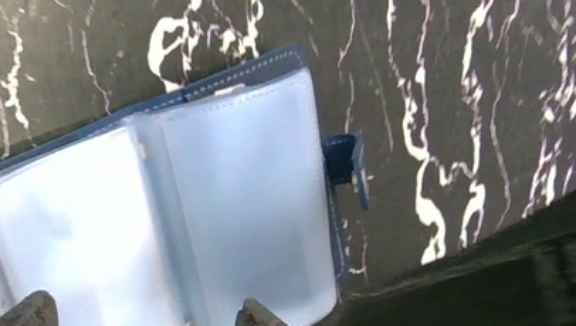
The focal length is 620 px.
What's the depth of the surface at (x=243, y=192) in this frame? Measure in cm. 21.1
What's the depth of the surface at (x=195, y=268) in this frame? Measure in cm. 21.2
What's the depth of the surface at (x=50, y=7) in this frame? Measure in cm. 18.2
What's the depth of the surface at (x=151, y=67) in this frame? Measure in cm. 21.0
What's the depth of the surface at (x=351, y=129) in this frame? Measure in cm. 28.9
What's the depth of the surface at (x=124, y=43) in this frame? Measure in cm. 20.2
